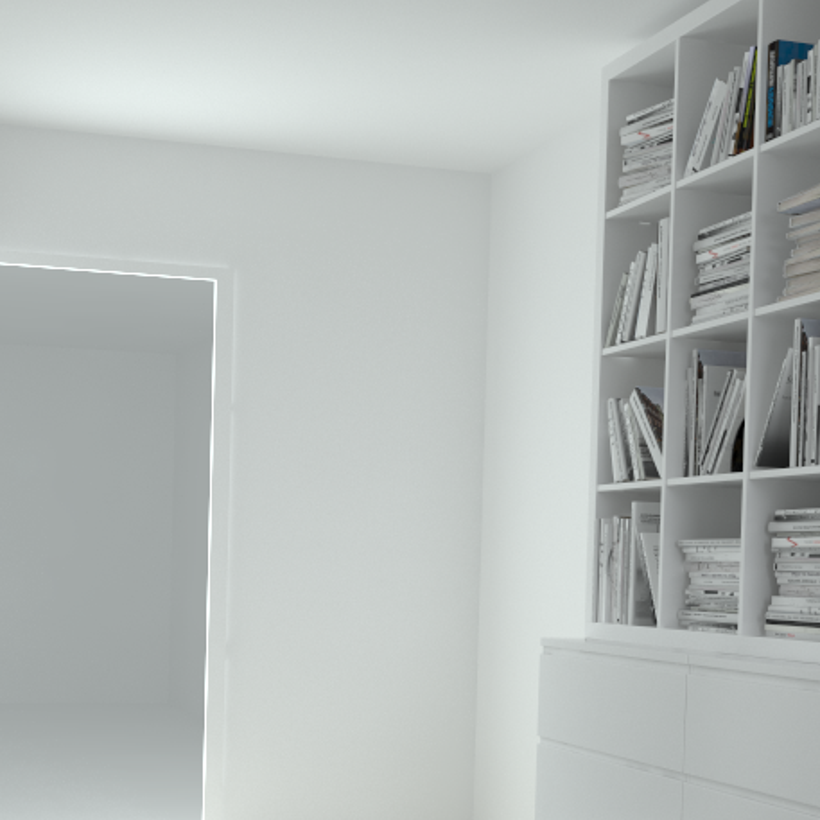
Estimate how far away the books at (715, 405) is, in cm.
406.5
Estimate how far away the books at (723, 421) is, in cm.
403.9
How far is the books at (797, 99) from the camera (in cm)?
360.0
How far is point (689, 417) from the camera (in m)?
4.075
